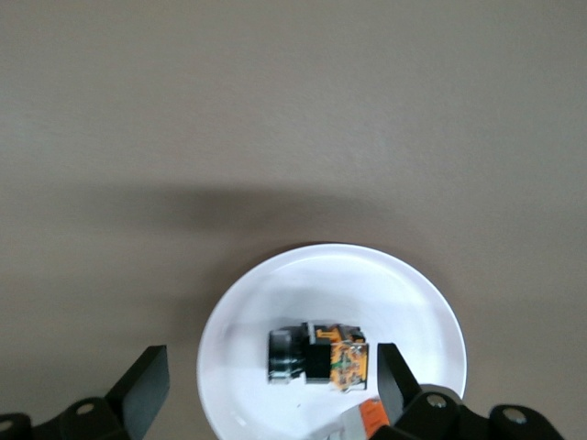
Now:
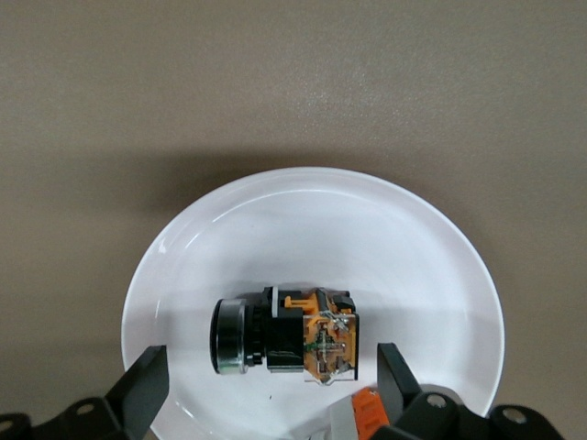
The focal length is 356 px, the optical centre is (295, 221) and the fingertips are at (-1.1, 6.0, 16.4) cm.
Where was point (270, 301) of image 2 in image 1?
[307, 332]
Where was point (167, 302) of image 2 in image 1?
[232, 332]
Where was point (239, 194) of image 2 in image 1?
[286, 258]
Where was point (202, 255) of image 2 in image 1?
[258, 298]
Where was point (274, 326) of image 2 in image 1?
[310, 350]
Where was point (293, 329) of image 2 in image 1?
[323, 353]
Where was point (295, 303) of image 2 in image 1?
[324, 334]
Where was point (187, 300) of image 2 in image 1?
[246, 329]
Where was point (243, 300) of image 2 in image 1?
[288, 331]
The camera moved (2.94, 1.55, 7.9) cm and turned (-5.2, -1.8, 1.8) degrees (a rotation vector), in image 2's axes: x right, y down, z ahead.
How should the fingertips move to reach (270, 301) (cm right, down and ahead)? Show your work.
Same point in image 1: (307, 332)
Lens distortion: small
Corrected for the turn = (307, 332) rotated by (5.2, 1.8, -1.8) degrees = (321, 297)
Parallax in x = 321 − 270 = 51 px
Pixels from centre = 321 − 295 = 26 px
Depth = (focal length × move right − pixels from centre × move ahead) / parallax = (356 × 2.94 − 26 × 7.9) / 51 = (1046.64 − 205.4) / 51 = 841.24 / 51 = 16.5 cm
Right of the camera = (x − centre x) × depth / focal length = (270 − 295) × 16.5 / 356 = -1.2 cm
Down from the camera = (y − centre y) × depth / focal length = (301 − 221) × 16.5 / 356 = 3.7 cm
Offset = (right, down, depth) − fingertips = (-1.2, 3.7, 16.5) − (-1.1, 6.0, 16.4) = (-0.1, -2.3, 0.1) cm
Would closing now pinch that exact spot? no
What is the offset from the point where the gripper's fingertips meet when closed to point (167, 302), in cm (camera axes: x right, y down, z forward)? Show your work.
Same point in image 1: (232, 332)
Lens distortion: small
Corrected for the turn = (232, 332) rotated by (5.2, 1.8, -1.8) degrees = (248, 299)
Parallax in x = 248 − 167 = 81 px
Pixels from centre = 248 − 295 = -47 px
Depth = (focal length × move right − pixels from centre × move ahead) / parallax = (356 × 2.94 − (-47) × 7.9) / 81 = (1046.64 − (-371.3)) / 81 = 1417.94 / 81 = 17.5 cm
Right of the camera = (x − centre x) × depth / focal length = (167 − 295) × 17.5 / 356 = -6.3 cm
Down from the camera = (y − centre y) × depth / focal length = (302 − 221) × 17.5 / 356 = 4.0 cm
Offset = (right, down, depth) − fingertips = (-6.3, 4.0, 17.5) − (-1.1, 6.0, 16.4) = (-5.2, -2.0, 1.1) cm
Would closing now pinch that exact spot? no
